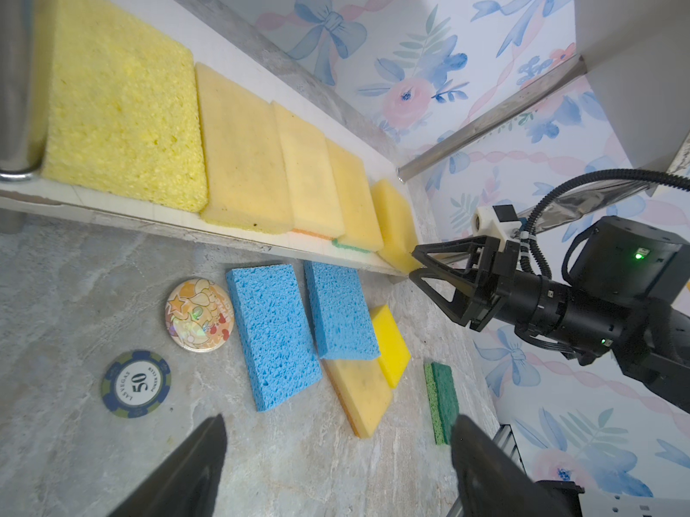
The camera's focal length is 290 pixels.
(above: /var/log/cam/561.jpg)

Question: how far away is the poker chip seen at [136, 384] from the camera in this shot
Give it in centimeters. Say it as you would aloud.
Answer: nineteen centimetres

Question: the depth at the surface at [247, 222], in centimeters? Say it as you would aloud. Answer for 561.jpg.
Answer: twenty-one centimetres

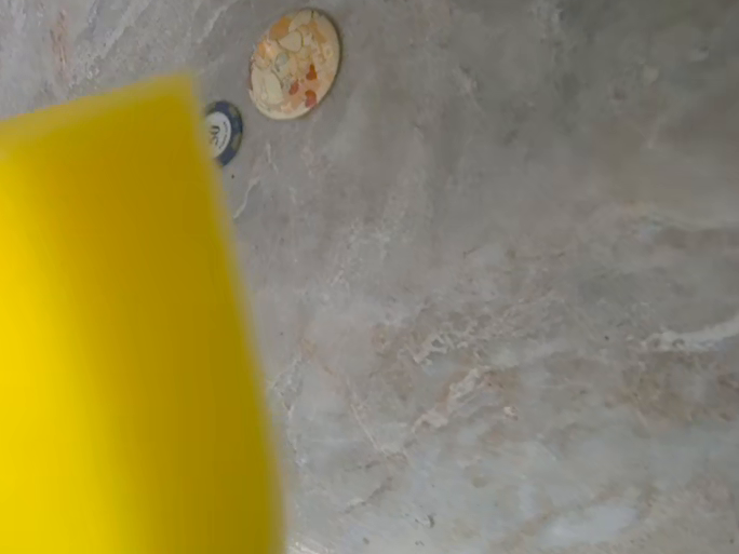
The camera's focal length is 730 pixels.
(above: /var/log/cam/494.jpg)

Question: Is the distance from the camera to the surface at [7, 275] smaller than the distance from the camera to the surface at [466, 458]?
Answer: yep

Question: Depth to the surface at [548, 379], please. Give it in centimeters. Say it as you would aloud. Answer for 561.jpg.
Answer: seventy centimetres

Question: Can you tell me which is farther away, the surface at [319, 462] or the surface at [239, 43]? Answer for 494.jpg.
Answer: the surface at [239, 43]

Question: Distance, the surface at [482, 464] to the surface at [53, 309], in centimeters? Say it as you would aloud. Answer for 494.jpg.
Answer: thirty centimetres

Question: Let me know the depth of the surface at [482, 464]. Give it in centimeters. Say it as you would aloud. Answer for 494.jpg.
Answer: thirty-five centimetres

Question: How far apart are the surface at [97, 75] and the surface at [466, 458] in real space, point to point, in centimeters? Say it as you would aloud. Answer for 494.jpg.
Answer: thirty-five centimetres

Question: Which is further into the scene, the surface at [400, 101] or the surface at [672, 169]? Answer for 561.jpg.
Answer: the surface at [400, 101]

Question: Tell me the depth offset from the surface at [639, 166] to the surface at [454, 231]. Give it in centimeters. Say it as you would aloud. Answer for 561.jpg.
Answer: fifty-four centimetres

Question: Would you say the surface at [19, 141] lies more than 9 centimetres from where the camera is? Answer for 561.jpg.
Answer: yep

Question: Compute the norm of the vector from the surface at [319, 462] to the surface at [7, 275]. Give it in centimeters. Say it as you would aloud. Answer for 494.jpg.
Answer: thirty-three centimetres

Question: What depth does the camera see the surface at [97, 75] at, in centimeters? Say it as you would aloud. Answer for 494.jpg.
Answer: fifty centimetres

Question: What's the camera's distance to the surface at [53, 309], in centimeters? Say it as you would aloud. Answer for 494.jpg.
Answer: six centimetres

